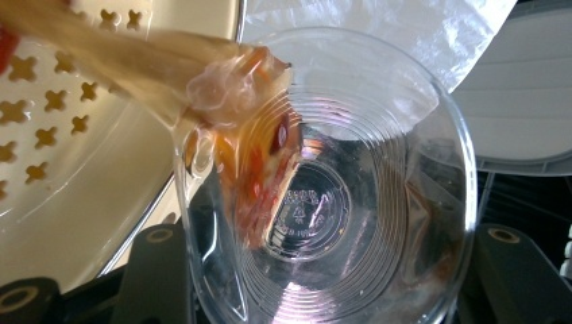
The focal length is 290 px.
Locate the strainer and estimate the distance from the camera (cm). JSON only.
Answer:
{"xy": [60, 142], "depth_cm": 9.1}

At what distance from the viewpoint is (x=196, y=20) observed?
100mm

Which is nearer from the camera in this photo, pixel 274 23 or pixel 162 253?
pixel 162 253

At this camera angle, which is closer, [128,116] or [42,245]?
[42,245]

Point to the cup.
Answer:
(351,203)

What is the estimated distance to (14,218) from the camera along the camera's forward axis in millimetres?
86

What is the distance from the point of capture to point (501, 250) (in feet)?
0.210

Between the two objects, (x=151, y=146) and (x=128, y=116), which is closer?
(x=151, y=146)

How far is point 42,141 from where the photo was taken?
0.085 metres

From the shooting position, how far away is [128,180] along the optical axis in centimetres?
10.7

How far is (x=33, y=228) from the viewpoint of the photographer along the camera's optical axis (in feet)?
0.295

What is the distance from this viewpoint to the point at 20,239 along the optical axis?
3.45 inches

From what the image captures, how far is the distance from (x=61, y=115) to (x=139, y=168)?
30 mm

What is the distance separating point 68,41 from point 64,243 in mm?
62

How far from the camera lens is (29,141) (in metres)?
0.082

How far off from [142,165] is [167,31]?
0.045 meters

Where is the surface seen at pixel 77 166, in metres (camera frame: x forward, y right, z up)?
(0.100, -0.071, -0.002)

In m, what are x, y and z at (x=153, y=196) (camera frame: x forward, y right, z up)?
(0.091, -0.041, -0.011)
